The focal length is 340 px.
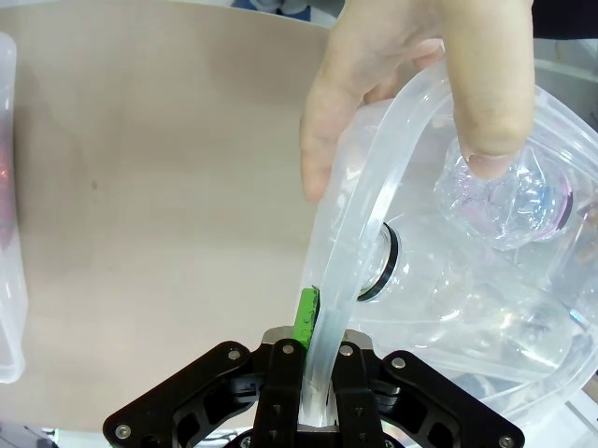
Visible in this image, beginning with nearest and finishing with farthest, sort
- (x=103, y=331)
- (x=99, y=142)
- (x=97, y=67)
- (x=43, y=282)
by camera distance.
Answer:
(x=97, y=67) → (x=99, y=142) → (x=43, y=282) → (x=103, y=331)

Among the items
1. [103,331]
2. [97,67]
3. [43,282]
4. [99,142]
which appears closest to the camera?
[97,67]

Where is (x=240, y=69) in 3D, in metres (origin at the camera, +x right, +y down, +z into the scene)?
(-0.051, -0.140, 0.271)

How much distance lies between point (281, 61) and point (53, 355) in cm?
43.6

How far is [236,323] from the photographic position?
1.296 feet

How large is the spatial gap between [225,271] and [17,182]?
24.0cm

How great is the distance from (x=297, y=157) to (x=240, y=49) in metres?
0.12

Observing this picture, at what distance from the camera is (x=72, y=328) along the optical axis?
326 mm

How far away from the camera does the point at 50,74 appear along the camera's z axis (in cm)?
21.4

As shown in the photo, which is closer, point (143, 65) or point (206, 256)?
point (143, 65)

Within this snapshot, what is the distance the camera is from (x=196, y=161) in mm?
296

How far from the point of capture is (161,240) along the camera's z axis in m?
0.32

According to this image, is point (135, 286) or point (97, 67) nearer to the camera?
point (97, 67)

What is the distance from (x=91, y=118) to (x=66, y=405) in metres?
0.42

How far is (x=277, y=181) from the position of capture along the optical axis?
13.01 inches

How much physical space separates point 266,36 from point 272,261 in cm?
23.1

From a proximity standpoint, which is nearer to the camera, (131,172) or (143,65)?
(143,65)

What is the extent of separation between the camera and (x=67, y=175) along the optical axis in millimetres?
258

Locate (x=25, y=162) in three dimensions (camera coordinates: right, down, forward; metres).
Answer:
(-0.255, -0.062, 0.237)

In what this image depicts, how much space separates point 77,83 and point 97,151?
66mm

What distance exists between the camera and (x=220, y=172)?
12.15 inches

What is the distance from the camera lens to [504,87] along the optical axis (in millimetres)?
82

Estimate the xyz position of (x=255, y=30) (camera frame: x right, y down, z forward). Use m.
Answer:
(-0.038, -0.173, 0.259)
